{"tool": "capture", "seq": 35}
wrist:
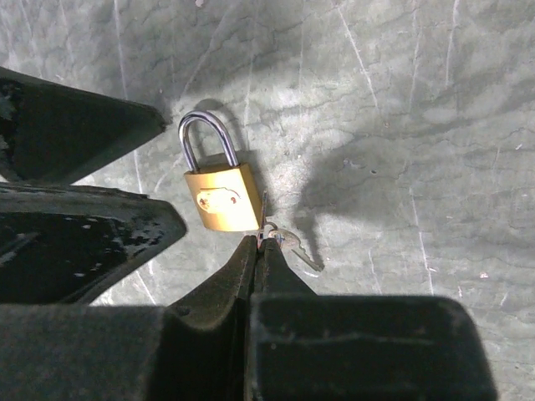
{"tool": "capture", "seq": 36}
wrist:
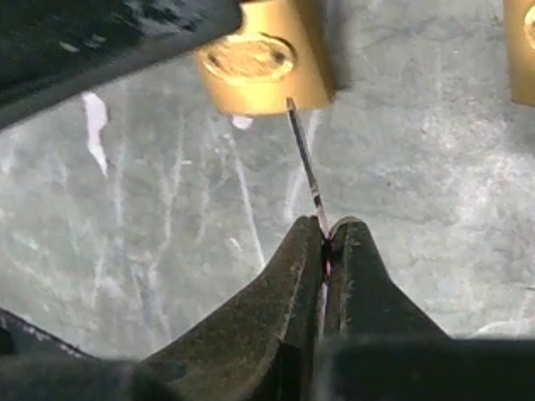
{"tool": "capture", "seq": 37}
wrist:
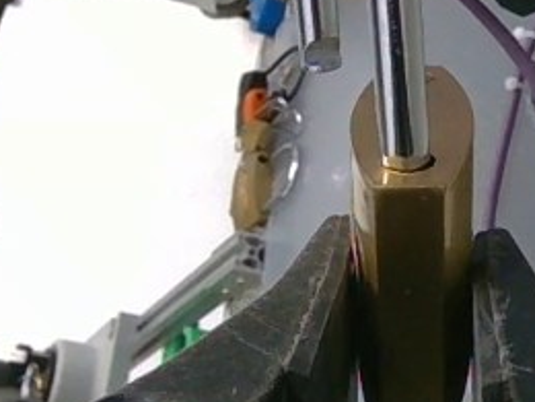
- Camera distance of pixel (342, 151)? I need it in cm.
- approx. 72.1cm
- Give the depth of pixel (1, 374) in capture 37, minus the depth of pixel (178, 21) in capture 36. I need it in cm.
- 87.5cm
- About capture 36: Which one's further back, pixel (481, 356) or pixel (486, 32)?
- pixel (486, 32)
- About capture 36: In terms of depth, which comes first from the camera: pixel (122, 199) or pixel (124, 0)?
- pixel (124, 0)
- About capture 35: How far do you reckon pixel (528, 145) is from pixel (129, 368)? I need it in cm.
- approx. 12.3cm
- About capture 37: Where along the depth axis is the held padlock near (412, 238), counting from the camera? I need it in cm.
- approx. 11.1cm
